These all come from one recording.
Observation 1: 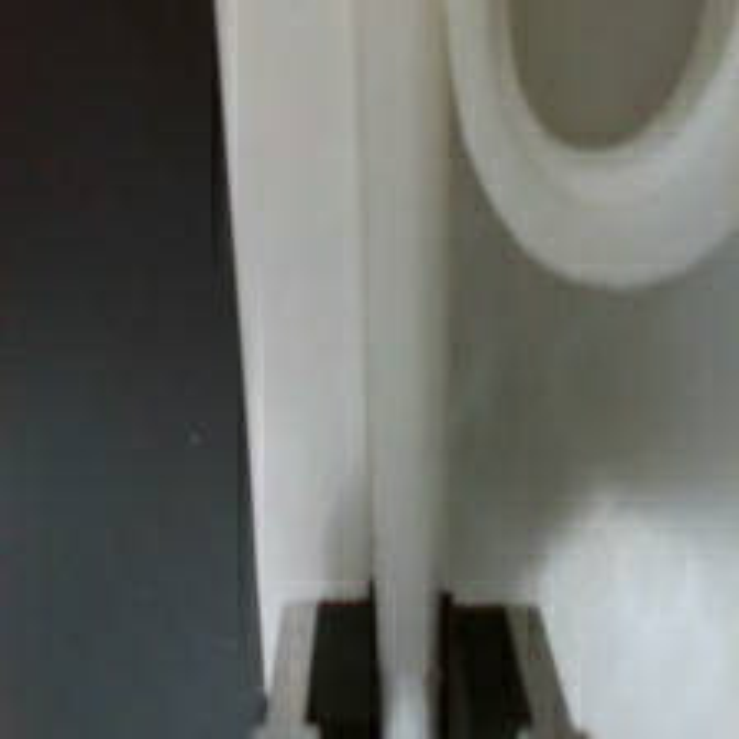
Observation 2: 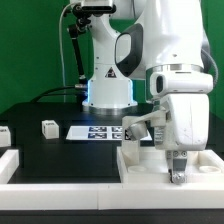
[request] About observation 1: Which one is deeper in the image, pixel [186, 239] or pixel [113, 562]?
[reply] Pixel [113, 562]
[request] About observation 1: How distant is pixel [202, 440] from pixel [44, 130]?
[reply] Around 5.5 centimeters
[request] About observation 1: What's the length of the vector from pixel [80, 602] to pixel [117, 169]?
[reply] Around 7.5 centimeters
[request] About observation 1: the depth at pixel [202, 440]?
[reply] Around 12.4 centimeters
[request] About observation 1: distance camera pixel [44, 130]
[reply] Around 12.3 centimeters
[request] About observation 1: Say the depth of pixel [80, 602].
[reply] Around 15.0 centimeters
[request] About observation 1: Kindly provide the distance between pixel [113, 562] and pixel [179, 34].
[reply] Around 8.3 centimeters
